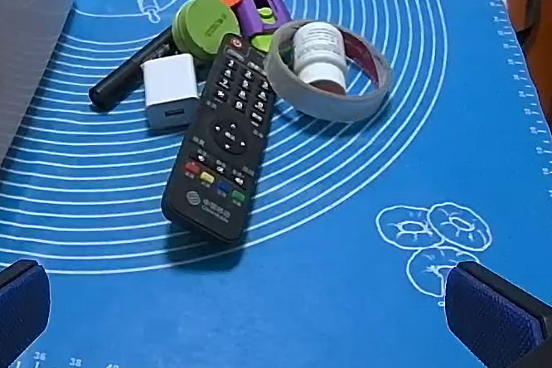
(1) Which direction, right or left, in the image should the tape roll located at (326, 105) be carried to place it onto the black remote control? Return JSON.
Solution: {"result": "left"}
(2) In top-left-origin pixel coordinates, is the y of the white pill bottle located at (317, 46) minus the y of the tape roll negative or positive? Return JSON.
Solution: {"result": "negative"}
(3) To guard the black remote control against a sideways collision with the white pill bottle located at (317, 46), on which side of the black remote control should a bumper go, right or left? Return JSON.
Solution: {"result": "right"}
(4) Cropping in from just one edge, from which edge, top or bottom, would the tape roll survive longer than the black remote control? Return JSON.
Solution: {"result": "bottom"}
